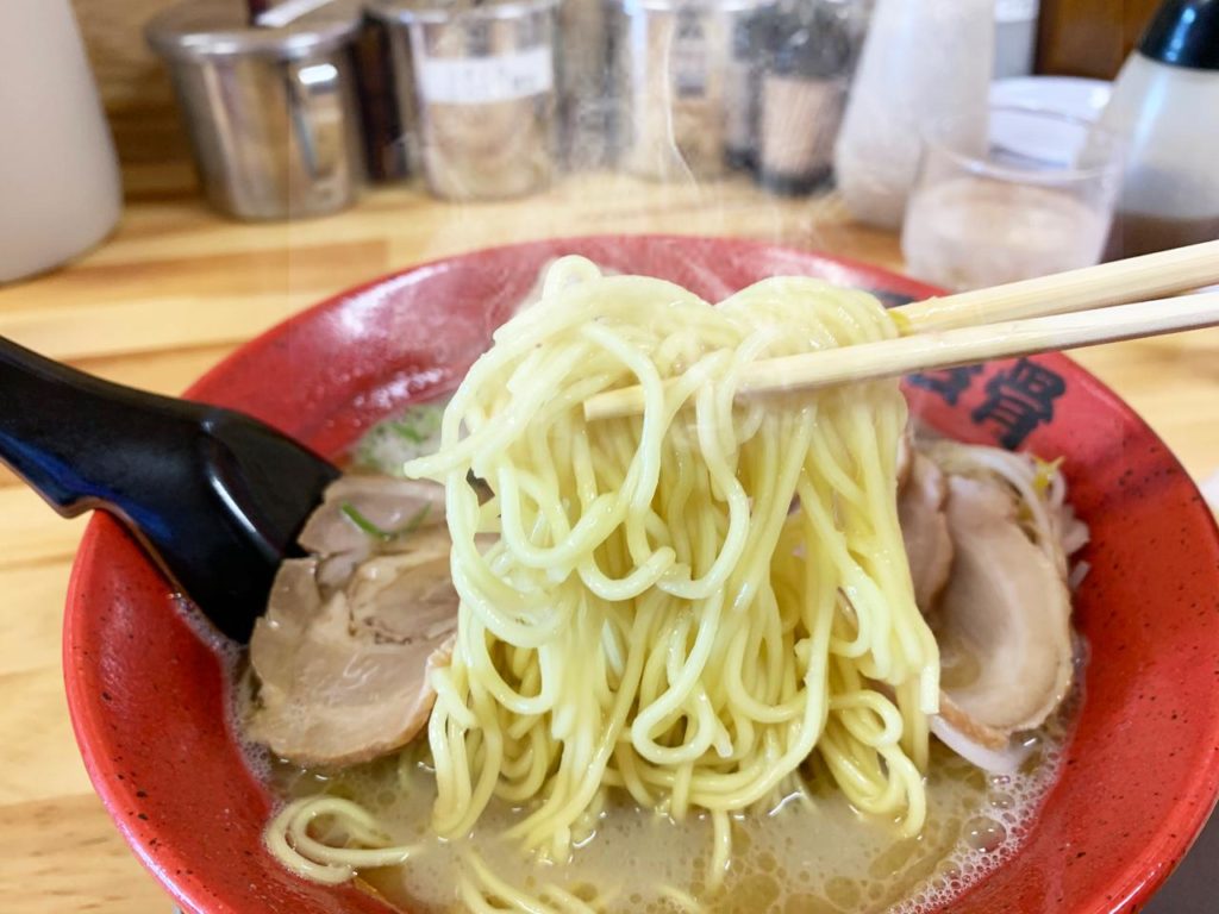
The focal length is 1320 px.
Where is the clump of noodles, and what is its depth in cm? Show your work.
Location: (674, 565)
Edge pixels: (674, 288), (674, 814)
Size in pixels = 814 - 288 = 526 px
Real size ≈ 11.4 cm
Distance from the camera = focal length × real size / size in pixels = 1320 × 11.4 / 526 = 28.6 cm
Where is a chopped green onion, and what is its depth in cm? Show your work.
Location: (377, 530)
Edge pixels: (347, 517), (420, 525)
Size in pixels = √((420 - 347)² + (525 - 517)²) = 73 px
Real size ≈ 1.9 cm
Distance from the camera = focal length × real size / size in pixels = 1320 × 1.9 / 73 = 34.4 cm
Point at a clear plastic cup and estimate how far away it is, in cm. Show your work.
Location: (1010, 198)
Edge pixels: (902, 242), (1119, 156)
Size in pixels = √((1119 - 902)² + (242 - 156)²) = 233 px
Real size ≈ 7.9 cm
Distance from the camera = focal length × real size / size in pixels = 1320 × 7.9 / 233 = 44.8 cm
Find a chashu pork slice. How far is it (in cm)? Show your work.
Location: (999, 619)
Edge pixels: (986, 480), (1008, 742)
Size in pixels = √((1008 - 986)² + (742 - 480)²) = 263 px
Real size ≈ 6.3 cm
Distance from the camera = focal length × real size / size in pixels = 1320 × 6.3 / 263 = 31.6 cm
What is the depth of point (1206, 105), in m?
0.42
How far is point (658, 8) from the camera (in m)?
0.47
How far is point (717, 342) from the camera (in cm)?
27.7
